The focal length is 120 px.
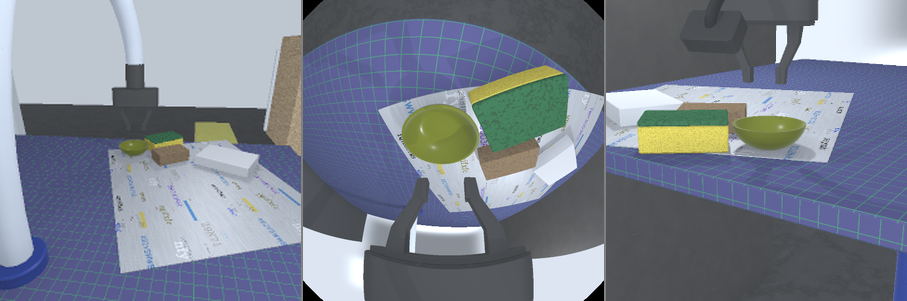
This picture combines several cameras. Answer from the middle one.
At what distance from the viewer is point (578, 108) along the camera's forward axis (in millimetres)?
128

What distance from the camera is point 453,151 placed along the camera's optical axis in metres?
0.185

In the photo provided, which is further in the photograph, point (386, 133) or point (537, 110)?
point (386, 133)

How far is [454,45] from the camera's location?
0.094 metres

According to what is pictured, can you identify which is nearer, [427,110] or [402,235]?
[402,235]

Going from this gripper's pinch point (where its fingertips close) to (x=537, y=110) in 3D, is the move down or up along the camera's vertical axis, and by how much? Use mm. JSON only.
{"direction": "up", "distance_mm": 70}

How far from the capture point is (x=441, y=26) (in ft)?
0.253

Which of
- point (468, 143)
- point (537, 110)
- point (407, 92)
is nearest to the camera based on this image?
point (537, 110)

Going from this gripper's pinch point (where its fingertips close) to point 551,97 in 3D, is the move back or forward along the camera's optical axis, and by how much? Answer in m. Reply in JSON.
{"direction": "back", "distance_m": 0.029}

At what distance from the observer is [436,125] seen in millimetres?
164

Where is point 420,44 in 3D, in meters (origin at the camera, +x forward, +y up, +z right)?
(0.091, 0.109, -0.034)

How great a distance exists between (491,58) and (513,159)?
140 millimetres

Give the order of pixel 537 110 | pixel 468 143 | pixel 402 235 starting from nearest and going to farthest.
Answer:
pixel 402 235 < pixel 537 110 < pixel 468 143

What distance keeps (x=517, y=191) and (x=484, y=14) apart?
42.61 inches

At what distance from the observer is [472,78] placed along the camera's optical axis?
0.399 ft

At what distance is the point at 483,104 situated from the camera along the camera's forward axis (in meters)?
0.102

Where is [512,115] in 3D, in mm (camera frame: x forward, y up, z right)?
(110, 34, 58)

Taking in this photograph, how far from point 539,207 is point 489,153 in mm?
701

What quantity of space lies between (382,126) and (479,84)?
151 mm

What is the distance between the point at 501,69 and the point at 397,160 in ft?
0.767

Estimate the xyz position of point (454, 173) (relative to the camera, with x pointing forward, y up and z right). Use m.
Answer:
(0.261, -0.050, 0.003)

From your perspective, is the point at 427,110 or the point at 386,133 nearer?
the point at 427,110

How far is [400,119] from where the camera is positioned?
159 millimetres

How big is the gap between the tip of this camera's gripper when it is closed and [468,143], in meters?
0.070

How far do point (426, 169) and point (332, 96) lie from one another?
22.7 centimetres

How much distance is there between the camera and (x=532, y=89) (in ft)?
0.285

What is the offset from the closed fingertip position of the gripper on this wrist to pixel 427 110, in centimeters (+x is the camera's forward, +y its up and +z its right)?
(1.9, 7.7, -2.3)
